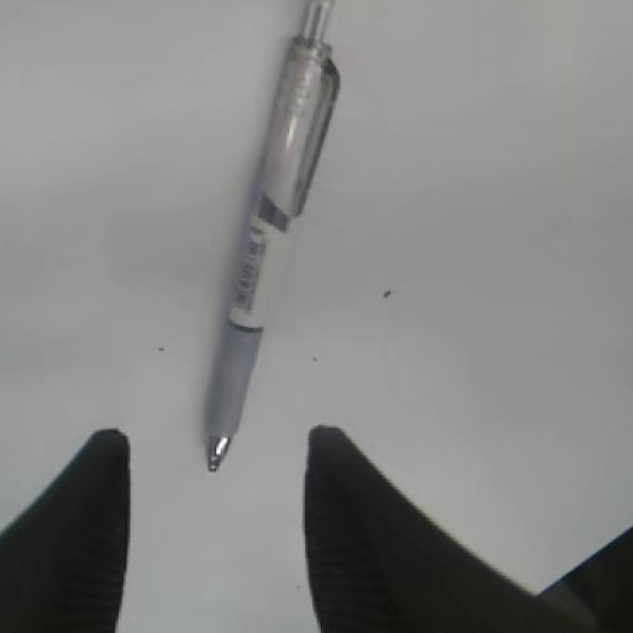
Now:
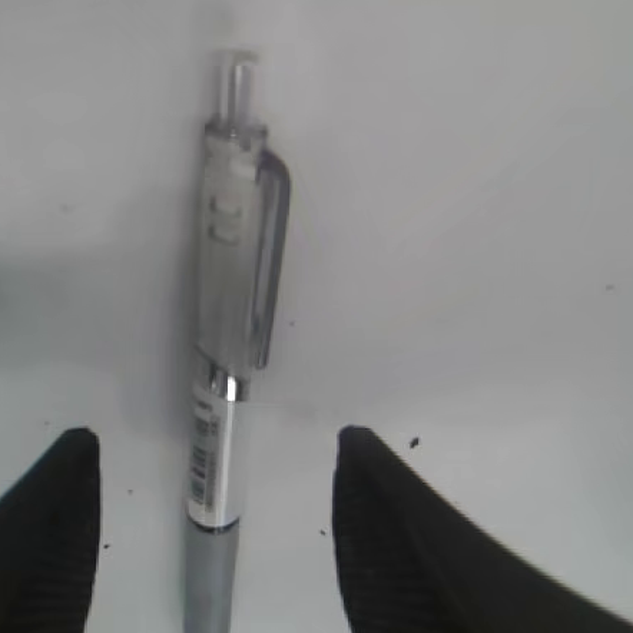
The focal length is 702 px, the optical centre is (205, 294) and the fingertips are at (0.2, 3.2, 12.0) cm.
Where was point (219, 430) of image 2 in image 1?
[266, 250]
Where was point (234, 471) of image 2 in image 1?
[270, 285]
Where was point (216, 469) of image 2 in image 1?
[259, 280]
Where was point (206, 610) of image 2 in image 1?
[229, 391]
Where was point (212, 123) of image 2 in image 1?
[298, 40]
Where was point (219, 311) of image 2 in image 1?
[279, 165]
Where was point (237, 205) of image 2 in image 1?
[307, 90]
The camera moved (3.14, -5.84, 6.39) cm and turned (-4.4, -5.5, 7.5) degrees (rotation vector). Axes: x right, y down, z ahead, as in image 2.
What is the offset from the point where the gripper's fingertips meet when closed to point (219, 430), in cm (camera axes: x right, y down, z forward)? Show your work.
In image 1: (266, 250)
Lens distortion: small
Corrected for the turn = (266, 250) rotated by (4.4, 5.5, -7.5) degrees = (325, 182)
Disparity in y = 182 - 430 = -248 px
Pixels from centre = 182 - 294 = -112 px
Depth = (focal length * move down - pixels from centre * move ahead) / disparity = (702 * (-5.84) - (-112) * 6.39) / (-248) = (-4099.68 - (-715.68)) / (-248) = -3384 / (-248) = 13.6 cm
Right of the camera = (x - centre x) * depth / focal length = (219 - 205) * 13.6 / 702 = 0.3 cm
Down from the camera = (y - centre y) * depth / focal length = (430 - 294) * 13.6 / 702 = 2.6 cm
From the fingertips = (right, down, depth) - fingertips = (0.3, 2.6, 13.6) - (0.2, 3.2, 12.0) = (0.1, -0.6, 1.6) cm
If I closed now, would that point be between the fingertips? no
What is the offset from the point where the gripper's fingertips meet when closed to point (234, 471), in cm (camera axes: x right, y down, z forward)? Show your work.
In image 1: (270, 285)
Lens distortion: small
Corrected for the turn = (270, 285) rotated by (4.4, 5.5, -7.5) degrees = (334, 218)
Disparity in y = 218 - 471 = -253 px
Pixels from centre = 218 - 294 = -76 px
Depth = (focal length * move down - pixels from centre * move ahead) / disparity = (702 * (-5.84) - (-76) * 6.39) / (-253) = (-4099.68 - (-485.64)) / (-253) = -3614.04 / (-253) = 14.3 cm
Right of the camera = (x - centre x) * depth / focal length = (234 - 205) * 14.3 / 702 = 0.6 cm
Down from the camera = (y - centre y) * depth / focal length = (471 - 294) * 14.3 / 702 = 3.6 cm
From the fingertips = (right, down, depth) - fingertips = (0.6, 3.6, 14.3) - (0.2, 3.2, 12.0) = (0.4, 0.4, 2.3) cm
If I closed now, would that point be between the fingertips? no
